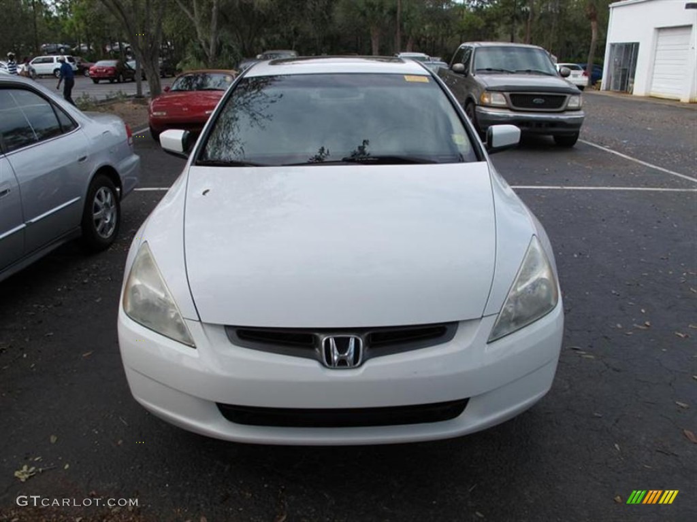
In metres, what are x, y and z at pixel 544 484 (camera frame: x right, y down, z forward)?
(0.82, 0.94, 2.64)

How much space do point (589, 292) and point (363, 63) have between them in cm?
237

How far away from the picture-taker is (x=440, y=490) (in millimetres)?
2613

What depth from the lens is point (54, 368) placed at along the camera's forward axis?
11.9 feet

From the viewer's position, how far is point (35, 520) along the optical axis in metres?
2.45

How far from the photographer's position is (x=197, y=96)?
11977 mm

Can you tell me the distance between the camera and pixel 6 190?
4.11 m

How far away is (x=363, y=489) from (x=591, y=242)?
4.15 metres

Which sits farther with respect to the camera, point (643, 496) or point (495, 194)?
point (495, 194)

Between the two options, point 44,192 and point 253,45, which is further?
point 253,45

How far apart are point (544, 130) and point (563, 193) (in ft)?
12.3

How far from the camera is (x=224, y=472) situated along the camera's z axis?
107 inches

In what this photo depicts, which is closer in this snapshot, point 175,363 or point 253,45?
point 175,363

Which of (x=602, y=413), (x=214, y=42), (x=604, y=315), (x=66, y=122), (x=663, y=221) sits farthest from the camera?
(x=214, y=42)

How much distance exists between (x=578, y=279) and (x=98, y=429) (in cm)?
365

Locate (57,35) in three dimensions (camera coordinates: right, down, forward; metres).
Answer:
(-31.51, -24.43, 68.31)

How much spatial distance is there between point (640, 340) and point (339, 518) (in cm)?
244

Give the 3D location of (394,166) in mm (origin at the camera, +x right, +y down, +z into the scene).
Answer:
(252, -518, 3465)

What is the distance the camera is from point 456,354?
2.34 metres

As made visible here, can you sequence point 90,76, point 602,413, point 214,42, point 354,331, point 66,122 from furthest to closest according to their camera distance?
point 90,76, point 214,42, point 66,122, point 602,413, point 354,331

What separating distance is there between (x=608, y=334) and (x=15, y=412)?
11.3 ft

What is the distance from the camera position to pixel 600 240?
237 inches

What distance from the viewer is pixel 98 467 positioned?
9.03 feet
